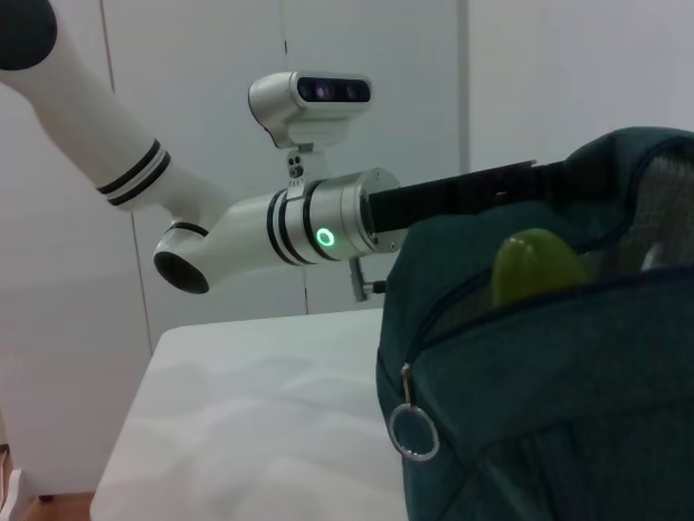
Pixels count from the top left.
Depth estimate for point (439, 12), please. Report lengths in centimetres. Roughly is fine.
The distance between the lens and point (439, 12) is 134 centimetres.

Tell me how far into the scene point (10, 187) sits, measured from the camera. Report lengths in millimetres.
The estimated depth of point (10, 187) from the camera is 1429 millimetres.

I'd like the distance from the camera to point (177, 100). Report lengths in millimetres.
From the lens, point (177, 100) is about 1380 millimetres away.

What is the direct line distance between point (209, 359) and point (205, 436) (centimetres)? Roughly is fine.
Point (209, 359) and point (205, 436) sit about 16 centimetres from each other.

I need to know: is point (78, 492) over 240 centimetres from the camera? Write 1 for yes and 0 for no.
0

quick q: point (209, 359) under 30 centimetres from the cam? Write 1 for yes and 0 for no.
0

